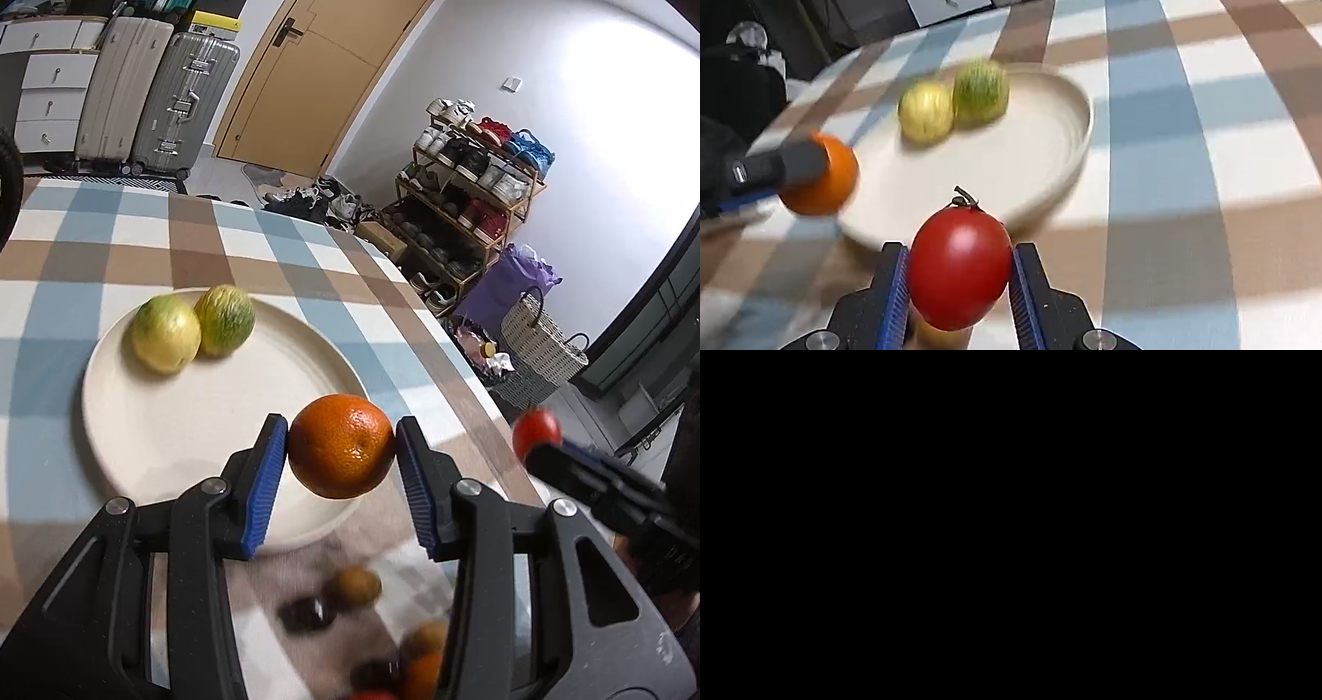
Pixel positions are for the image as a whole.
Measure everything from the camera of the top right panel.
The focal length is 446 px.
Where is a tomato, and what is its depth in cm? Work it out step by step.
Pixel: (958, 271)
Edge pixels: (917, 311), (996, 220)
Size in the image = sqrt((996 - 917)^2 + (311 - 220)^2) = 121 px
Actual size ≈ 3.3 cm
Distance = focal length * actual size / size in the image = 446 * 3.3 / 121 = 12.2 cm
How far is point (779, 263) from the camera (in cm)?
33.7
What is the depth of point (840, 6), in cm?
242.6
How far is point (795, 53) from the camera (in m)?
2.26
